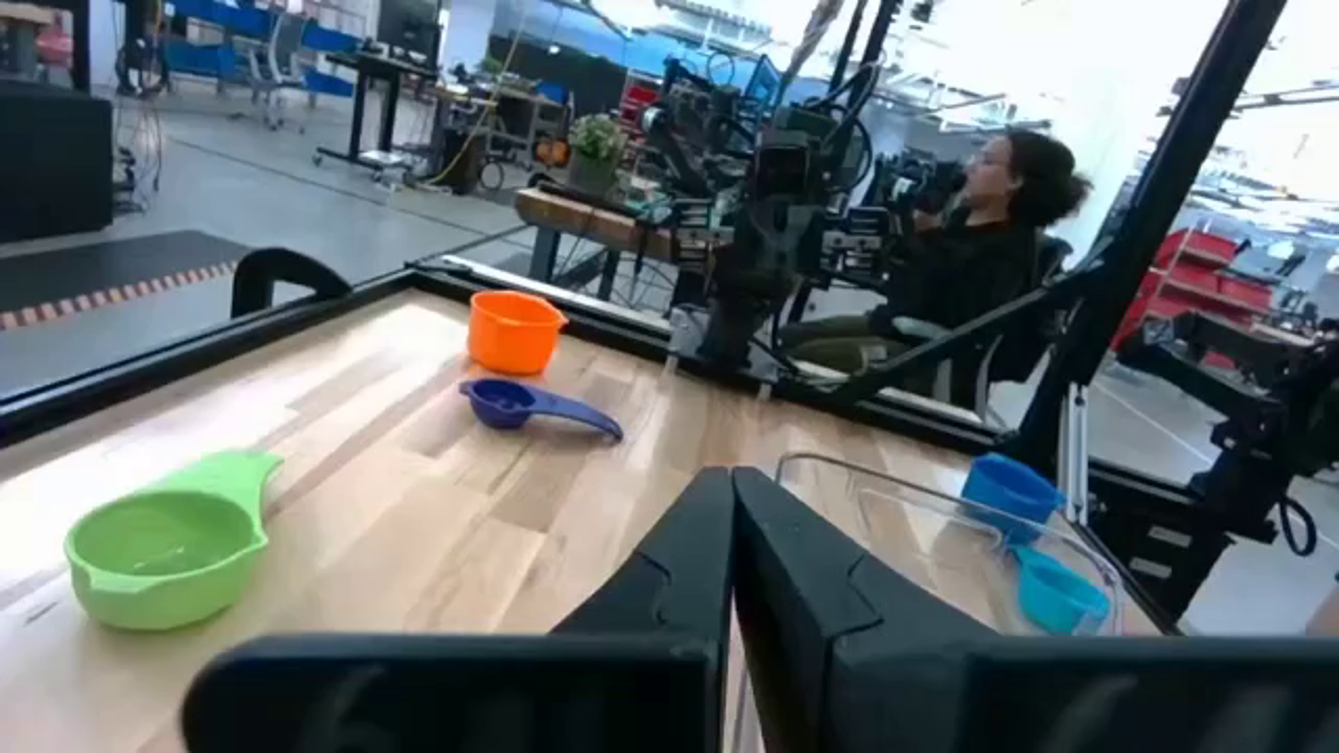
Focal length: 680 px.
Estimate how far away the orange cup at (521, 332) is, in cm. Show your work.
Actual size ≈ 8.0 cm
Edges: (469, 332), (557, 332)
Size in the image = 557 - 469 = 88 px
Depth = focal length * actual size / size in the image = 680 * 8.0 / 88 = 61.8 cm
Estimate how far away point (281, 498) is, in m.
0.377
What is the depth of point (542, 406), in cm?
53.3
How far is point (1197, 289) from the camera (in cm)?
374.9
